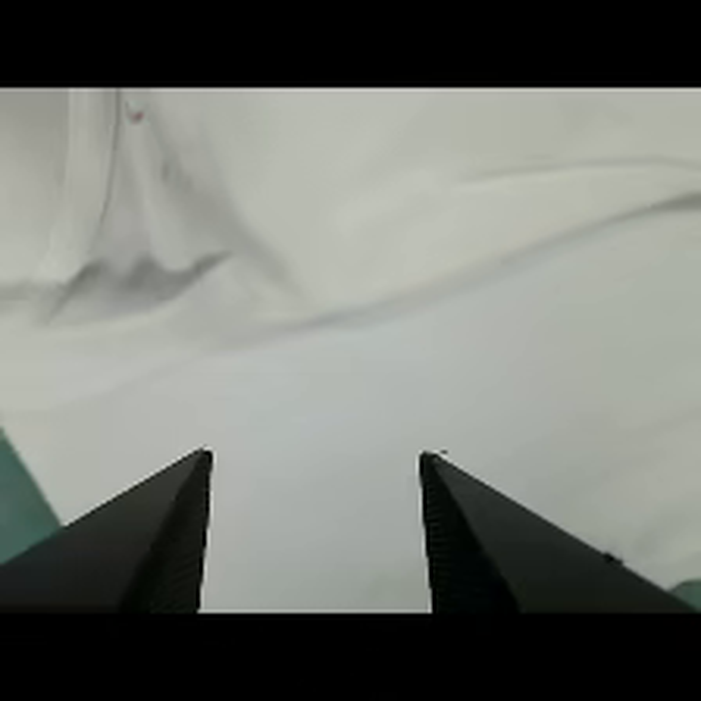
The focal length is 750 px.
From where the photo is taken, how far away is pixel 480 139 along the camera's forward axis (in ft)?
0.772

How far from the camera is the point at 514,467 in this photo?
12.42 inches

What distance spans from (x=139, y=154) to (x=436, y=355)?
0.127 metres

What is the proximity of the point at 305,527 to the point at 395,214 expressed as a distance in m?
0.125

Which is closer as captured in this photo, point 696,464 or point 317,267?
point 317,267

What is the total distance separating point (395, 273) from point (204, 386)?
0.240ft

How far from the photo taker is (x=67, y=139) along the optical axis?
197 millimetres

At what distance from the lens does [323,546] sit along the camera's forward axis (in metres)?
0.297

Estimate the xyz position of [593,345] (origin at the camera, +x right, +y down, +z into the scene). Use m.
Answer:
(0.106, -0.007, 0.301)

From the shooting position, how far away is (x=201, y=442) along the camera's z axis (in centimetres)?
25.6

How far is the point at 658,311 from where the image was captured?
0.998ft

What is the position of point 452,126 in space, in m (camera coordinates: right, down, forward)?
(0.038, -0.072, 0.230)

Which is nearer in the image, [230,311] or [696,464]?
[230,311]

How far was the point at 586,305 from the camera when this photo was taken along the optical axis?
28.9 cm

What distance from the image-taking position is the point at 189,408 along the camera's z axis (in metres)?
0.249

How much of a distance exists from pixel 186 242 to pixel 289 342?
0.050m

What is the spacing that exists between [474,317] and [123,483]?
0.136m

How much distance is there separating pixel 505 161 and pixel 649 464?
7.03 inches

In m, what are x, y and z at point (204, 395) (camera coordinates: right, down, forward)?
(-0.040, 0.011, 0.247)

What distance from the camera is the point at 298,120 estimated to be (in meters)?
0.212
